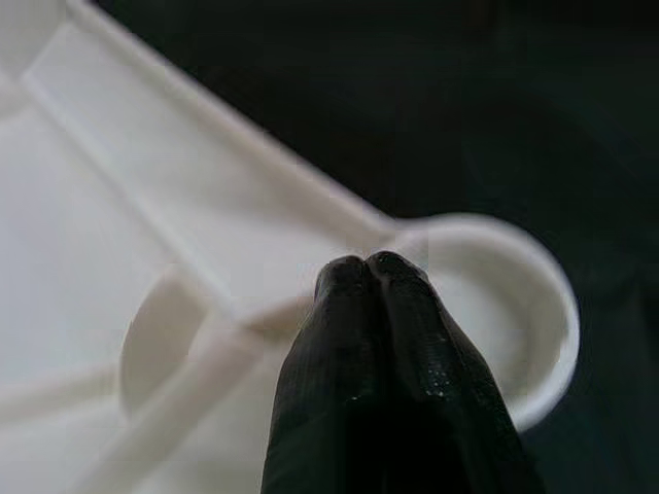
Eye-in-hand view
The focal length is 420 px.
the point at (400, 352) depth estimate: 61 millimetres
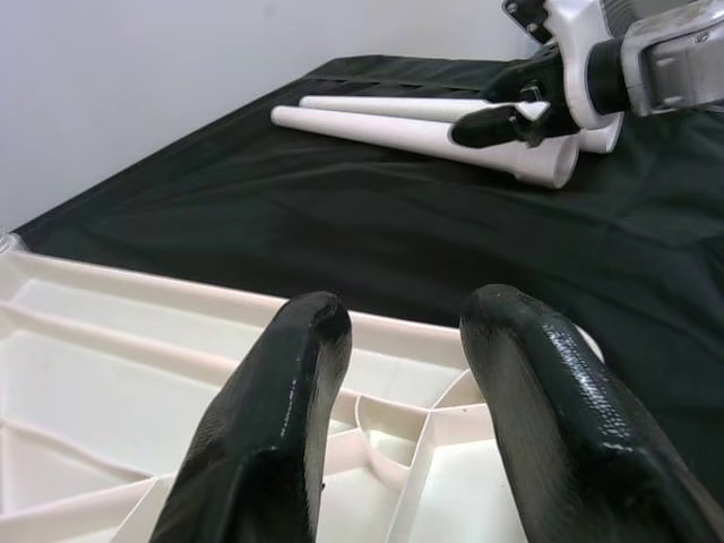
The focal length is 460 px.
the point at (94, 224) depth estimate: 511 millimetres
